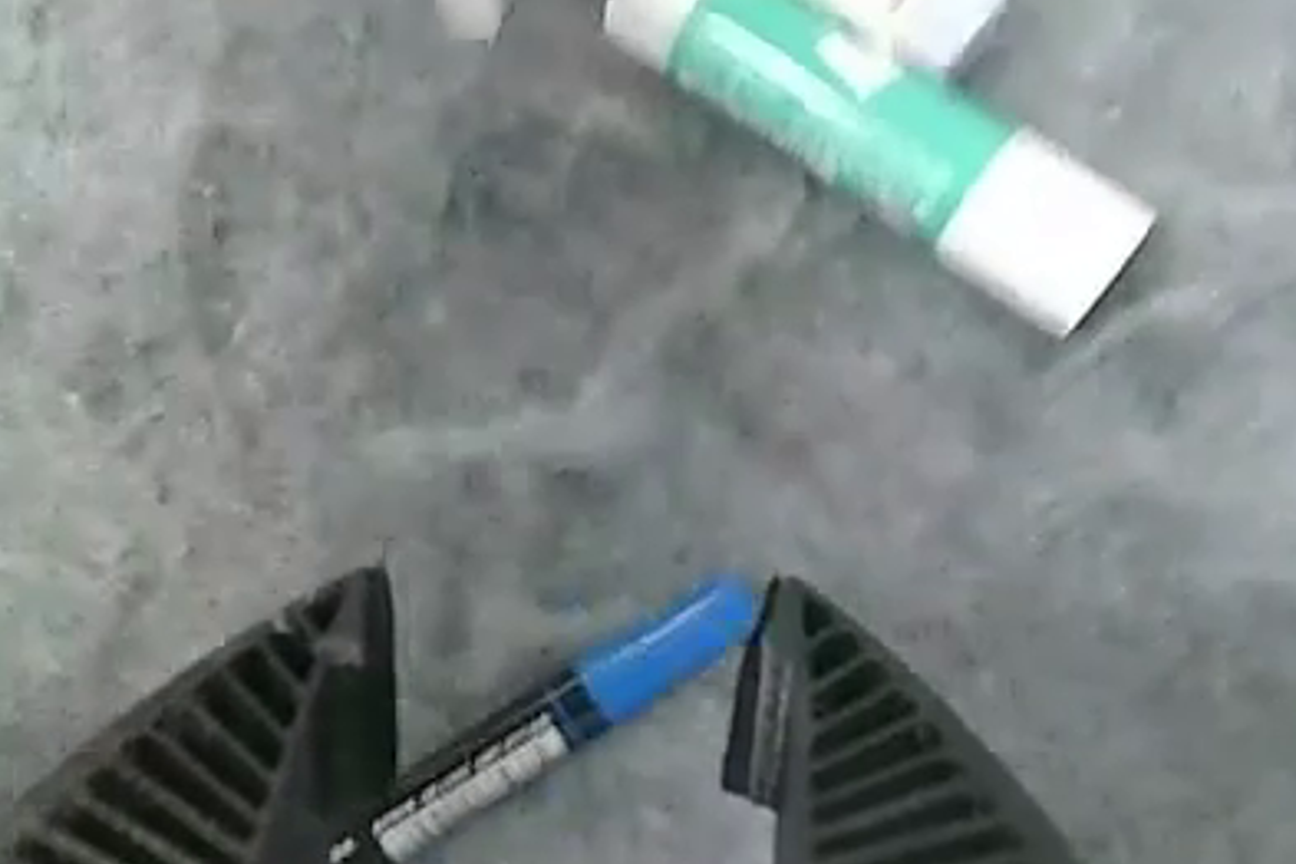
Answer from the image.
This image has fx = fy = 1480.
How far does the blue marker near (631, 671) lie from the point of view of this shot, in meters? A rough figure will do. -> 0.21 m
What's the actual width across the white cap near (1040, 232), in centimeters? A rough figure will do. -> 2 cm
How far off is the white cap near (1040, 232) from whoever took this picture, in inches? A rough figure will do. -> 8 in
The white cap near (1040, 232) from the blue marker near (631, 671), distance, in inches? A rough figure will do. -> 3 in
